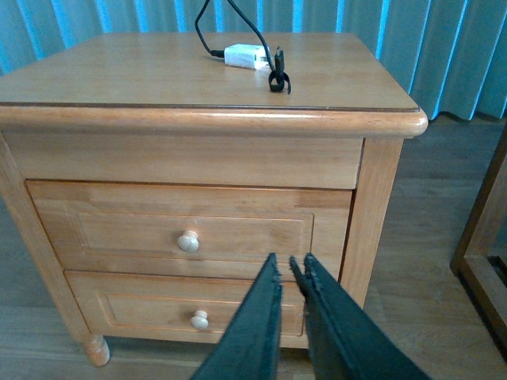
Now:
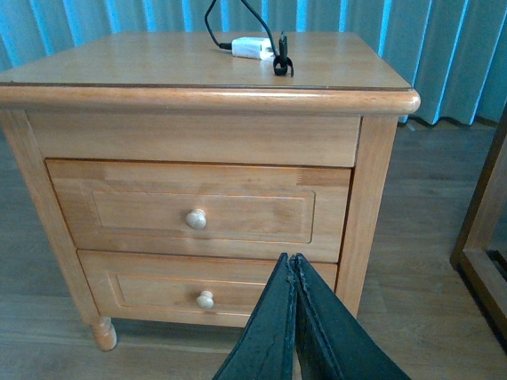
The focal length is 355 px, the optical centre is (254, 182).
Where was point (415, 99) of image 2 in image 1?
[422, 120]
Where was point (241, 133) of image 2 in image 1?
[235, 154]
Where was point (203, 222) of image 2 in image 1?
[195, 244]
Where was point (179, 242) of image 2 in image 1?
[171, 263]
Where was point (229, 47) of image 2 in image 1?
[221, 55]
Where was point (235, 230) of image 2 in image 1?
[229, 252]
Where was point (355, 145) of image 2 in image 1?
[357, 167]
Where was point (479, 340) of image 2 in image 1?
[481, 351]
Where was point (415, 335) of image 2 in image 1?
[415, 346]
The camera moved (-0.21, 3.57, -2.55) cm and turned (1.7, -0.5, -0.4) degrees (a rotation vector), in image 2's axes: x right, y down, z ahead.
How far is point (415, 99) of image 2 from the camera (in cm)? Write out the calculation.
In image 1: (422, 120)
Lens distortion: small
Without the rotation = (422, 120) rotated by (-1.7, 0.5, 0.4) degrees = (425, 132)
Disparity in y = 132 - 99 = 33 px
Pixels from centre = 132 - 182 = -50 px
Depth = (focal length · move down - pixels from centre · move ahead) / disparity = (355 · 3.57 - (-50) · (-2.55)) / 33 = (1267.35 - 127.5) / 33 = 1139.85 / 33 = 34.5 cm
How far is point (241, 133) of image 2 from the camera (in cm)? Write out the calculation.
In image 1: (235, 154)
Lens distortion: small
Without the rotation = (235, 154) rotated by (-1.7, 0.5, 0.4) degrees = (238, 164)
Disparity in y = 164 - 133 = 31 px
Pixels from centre = 164 - 182 = -18 px
Depth = (focal length · move down - pixels from centre · move ahead) / disparity = (355 · 3.57 - (-18) · (-2.55)) / 31 = (1267.35 - 45.9) / 31 = 1221.45 / 31 = 39.4 cm
